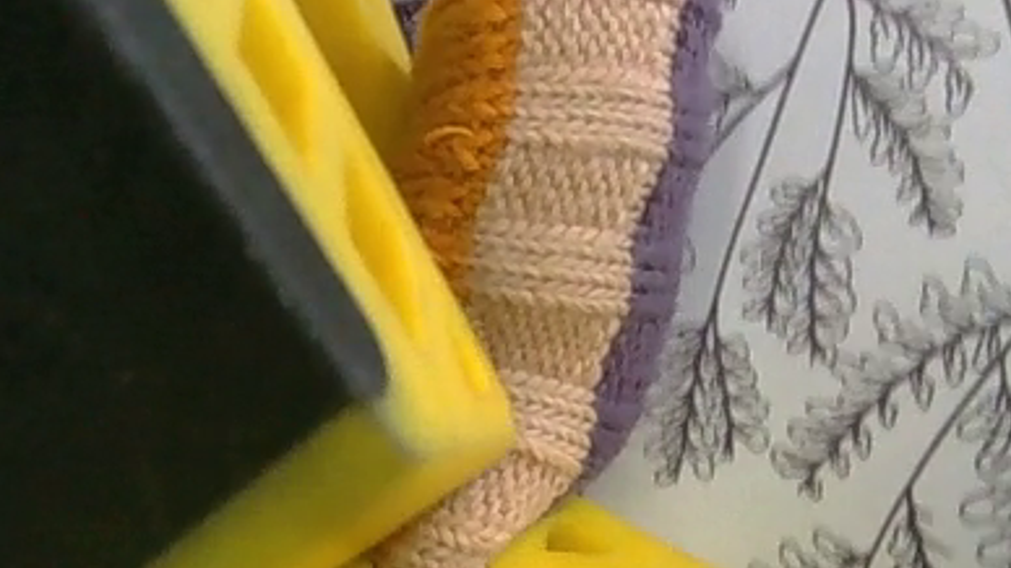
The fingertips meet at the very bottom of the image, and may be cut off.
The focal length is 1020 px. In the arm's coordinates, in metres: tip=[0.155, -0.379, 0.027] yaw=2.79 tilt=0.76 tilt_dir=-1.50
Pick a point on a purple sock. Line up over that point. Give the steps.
Purple sock: pixel (571, 204)
Spot straight below the gripper: (429, 550)
Error right in the image ~ 0.019 m
Error up in the image ~ 0.027 m
Image right, in the arm's axes = (cos(yaw), sin(yaw)) = (cos(2.79), sin(2.79)) = (-0.939, 0.344)
Image up, in the arm's axes = (-sin(yaw), cos(yaw)) = (-0.344, -0.939)
Move = error right * image right + error up * image up = 0.019 * (-0.939, 0.344) + 0.027 * (-0.344, -0.939) = (-0.027, -0.019) m
Goal = tip + move = (0.155, -0.379) + (-0.027, -0.019) = (0.128, -0.398) m
Length of the move = sqrt((-0.027)**2 + (-0.019)**2) = 0.033 m
Already lined up (within 0.02 m)? 0.033 >= 0.02, so no
